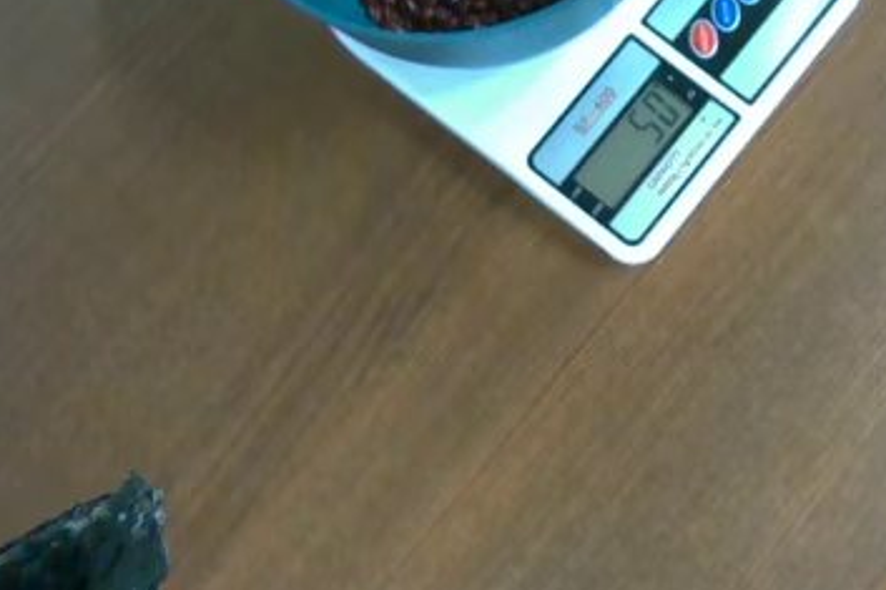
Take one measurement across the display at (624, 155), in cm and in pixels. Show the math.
Real span ≈ 5.2 cm
Endpoints: (593, 193), (676, 93)
Span in the image = sqrt((676 - 593)^2 + (193 - 93)^2) = 130 px
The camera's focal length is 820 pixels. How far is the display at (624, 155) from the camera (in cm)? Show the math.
Distance from the camera = focal length * real span / span in the image = 820 * 5.2 / 130 = 32.8 cm
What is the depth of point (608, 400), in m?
0.32
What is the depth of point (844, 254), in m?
0.32
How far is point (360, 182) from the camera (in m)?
0.35
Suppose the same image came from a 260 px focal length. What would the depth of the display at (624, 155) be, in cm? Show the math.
Distance from the camera = focal length * real span / span in the image = 260 * 5.2 / 130 = 10.4 cm
